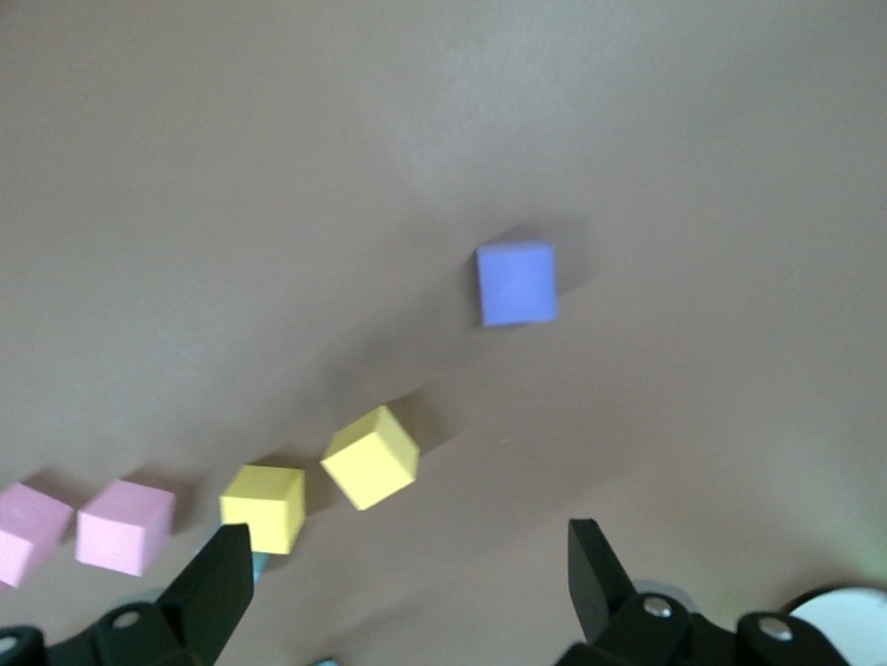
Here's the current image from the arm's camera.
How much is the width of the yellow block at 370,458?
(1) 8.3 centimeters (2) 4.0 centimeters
(1) 8.3 centimeters
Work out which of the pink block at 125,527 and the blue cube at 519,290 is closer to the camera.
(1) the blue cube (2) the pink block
(1) the blue cube
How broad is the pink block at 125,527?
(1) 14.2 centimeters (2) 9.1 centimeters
(2) 9.1 centimeters
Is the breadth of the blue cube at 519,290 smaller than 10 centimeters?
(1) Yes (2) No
(1) Yes
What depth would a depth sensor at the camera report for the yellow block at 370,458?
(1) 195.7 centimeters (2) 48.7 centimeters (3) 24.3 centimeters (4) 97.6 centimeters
(2) 48.7 centimeters
